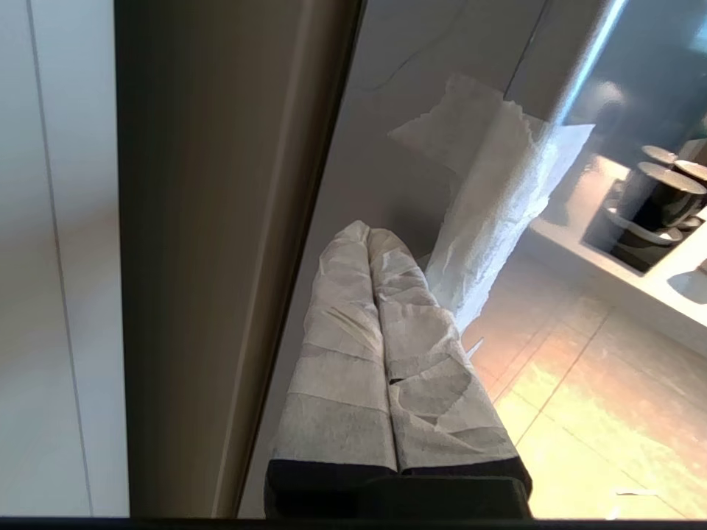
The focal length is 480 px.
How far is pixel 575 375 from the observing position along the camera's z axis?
1.831 meters

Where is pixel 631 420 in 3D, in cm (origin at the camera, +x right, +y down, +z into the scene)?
(97.0, 54.6, 171.0)

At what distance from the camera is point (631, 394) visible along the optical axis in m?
1.818

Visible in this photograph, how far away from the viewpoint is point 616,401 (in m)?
1.773

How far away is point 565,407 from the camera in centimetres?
168.9

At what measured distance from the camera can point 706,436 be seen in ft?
5.634

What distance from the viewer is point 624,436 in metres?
1.648

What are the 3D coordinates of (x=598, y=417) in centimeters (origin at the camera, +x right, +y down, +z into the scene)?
(84.5, 52.7, 168.7)

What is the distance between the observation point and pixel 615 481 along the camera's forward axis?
149.0cm

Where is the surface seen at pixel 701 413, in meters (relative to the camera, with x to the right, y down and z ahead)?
(1.269, 0.543, 1.799)

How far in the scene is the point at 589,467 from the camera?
1512mm

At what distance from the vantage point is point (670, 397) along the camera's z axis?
6.048 ft
